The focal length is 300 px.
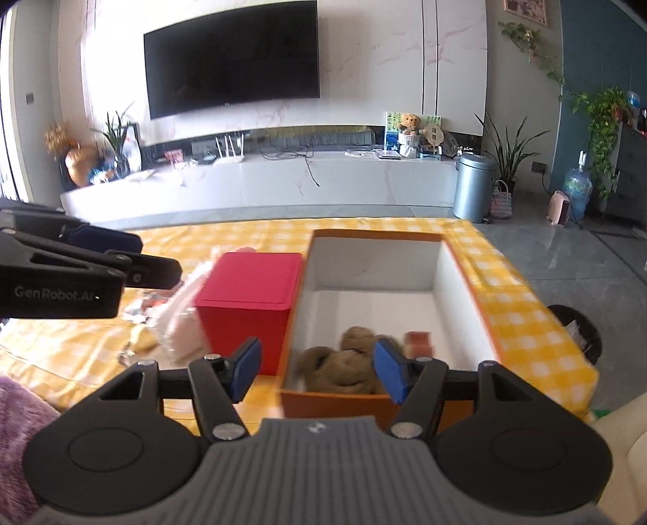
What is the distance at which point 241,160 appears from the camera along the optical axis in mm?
1800

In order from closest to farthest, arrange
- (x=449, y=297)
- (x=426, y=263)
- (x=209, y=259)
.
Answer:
1. (x=449, y=297)
2. (x=426, y=263)
3. (x=209, y=259)

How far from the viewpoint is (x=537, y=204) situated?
1951 mm

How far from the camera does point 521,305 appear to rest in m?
0.454

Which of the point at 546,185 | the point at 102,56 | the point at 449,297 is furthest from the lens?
the point at 546,185

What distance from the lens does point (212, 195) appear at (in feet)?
6.120

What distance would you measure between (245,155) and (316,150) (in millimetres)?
478

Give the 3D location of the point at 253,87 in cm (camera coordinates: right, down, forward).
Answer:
(-41.0, -115.6, 160.6)

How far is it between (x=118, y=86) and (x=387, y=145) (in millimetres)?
2053

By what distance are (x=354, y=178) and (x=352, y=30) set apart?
39.85 inches

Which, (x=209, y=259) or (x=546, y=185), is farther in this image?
(x=546, y=185)

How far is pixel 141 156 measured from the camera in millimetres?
1925

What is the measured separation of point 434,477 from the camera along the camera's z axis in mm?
43

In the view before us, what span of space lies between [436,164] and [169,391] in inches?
76.61

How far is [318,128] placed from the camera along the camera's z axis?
6.092 ft

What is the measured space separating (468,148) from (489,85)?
1.772 feet

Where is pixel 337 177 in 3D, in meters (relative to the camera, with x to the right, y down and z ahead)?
(0.114, -0.581, 1.789)

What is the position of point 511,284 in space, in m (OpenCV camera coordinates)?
(0.374, 0.022, 0.506)

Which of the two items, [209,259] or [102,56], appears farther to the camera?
[102,56]

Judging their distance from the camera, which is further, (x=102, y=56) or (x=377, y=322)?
(x=102, y=56)

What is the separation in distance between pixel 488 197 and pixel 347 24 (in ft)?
4.595

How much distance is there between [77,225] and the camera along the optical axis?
14.1 cm

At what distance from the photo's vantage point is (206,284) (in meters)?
0.345
